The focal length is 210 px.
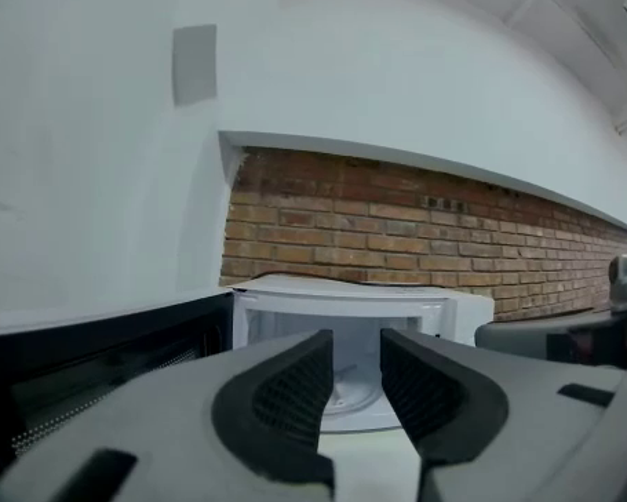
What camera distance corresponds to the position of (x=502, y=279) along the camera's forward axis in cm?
64.8

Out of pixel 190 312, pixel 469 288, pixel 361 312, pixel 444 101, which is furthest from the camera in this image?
pixel 469 288

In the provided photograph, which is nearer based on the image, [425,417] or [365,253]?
[425,417]

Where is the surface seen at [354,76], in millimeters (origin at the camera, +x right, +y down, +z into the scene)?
(112, -572, 536)

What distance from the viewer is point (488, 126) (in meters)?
0.518

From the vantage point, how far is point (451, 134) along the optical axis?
526 millimetres

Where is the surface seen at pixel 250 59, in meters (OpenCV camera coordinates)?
(-0.247, -0.628, 0.538)

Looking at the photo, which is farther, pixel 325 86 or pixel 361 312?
pixel 325 86

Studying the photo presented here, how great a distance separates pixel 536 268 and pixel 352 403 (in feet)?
3.427

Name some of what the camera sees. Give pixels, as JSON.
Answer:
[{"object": "microwave", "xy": [357, 320]}]

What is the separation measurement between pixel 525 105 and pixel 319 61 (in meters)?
0.982

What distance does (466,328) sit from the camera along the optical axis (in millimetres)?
261

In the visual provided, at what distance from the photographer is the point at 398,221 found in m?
0.678

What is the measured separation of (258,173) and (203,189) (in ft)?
0.697

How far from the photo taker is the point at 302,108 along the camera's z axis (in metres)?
0.538

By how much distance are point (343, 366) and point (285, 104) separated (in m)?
0.747

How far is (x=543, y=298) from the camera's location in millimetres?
631

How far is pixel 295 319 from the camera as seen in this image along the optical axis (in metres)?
0.579
